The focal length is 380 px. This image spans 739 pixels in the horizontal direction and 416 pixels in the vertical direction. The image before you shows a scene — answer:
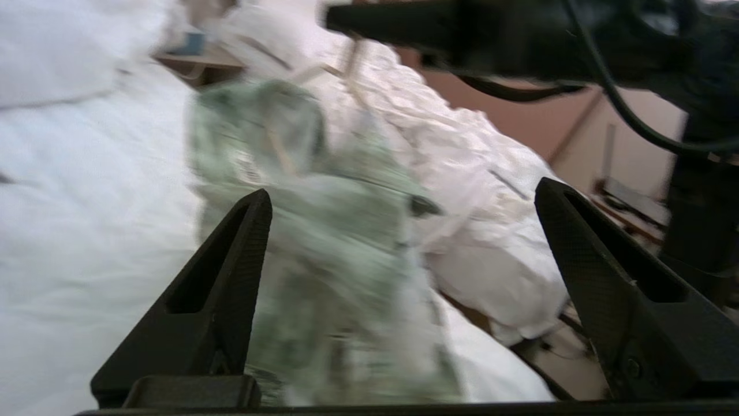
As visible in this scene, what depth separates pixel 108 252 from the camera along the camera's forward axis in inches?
20.44

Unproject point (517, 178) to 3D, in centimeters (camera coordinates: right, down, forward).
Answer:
(53.5, -12.9, 134.2)

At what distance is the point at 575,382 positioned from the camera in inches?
60.19

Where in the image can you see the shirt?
(323, 242)

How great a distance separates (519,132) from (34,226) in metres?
2.547

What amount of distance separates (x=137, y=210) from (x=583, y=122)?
9.113ft

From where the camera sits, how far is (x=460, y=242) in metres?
1.159

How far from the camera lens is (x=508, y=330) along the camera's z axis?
1.166 m

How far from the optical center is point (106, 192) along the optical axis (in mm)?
608

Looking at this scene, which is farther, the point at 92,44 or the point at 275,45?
the point at 275,45

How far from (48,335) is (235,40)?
5.121 ft

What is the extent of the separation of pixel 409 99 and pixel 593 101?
1.628 meters

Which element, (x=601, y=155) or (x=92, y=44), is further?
(x=601, y=155)

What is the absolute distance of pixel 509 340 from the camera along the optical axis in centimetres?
119.1

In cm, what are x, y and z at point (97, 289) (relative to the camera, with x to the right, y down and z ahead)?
(-34.4, 9.5, 47.0)

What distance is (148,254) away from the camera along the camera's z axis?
0.542 meters

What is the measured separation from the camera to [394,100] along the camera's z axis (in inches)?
54.27

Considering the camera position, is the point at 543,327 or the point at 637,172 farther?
the point at 637,172
